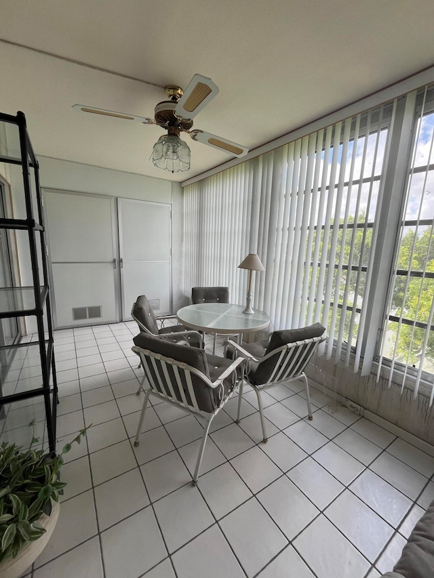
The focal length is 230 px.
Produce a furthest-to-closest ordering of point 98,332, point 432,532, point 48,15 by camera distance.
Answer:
point 98,332
point 48,15
point 432,532

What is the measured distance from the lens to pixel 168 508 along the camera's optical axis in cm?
129

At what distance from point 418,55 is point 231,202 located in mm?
2178

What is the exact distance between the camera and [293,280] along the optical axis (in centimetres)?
249

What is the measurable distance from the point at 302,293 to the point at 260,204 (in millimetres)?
1202

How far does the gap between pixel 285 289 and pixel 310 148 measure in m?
1.41

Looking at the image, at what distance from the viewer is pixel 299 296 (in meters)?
2.42

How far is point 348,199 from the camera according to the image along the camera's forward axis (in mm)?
1979

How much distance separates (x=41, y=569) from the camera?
1033 mm

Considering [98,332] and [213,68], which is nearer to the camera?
[213,68]

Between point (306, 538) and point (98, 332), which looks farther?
point (98, 332)

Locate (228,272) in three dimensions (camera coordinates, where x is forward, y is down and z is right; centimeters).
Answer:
(347, -25, 18)

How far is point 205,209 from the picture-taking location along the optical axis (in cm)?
389

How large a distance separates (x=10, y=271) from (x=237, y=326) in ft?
8.15

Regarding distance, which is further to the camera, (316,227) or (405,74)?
(316,227)

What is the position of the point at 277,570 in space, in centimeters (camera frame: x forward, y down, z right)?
(106, 128, 27)

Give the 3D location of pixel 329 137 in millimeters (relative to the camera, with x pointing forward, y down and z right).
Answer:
(2068, -1344, 999)

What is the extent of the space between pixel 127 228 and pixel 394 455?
4311mm

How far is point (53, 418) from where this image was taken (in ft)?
5.17

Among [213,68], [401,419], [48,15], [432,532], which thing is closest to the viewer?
[432,532]

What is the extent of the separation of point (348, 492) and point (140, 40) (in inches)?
116

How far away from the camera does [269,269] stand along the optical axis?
109 inches

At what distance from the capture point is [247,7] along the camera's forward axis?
1.14 m
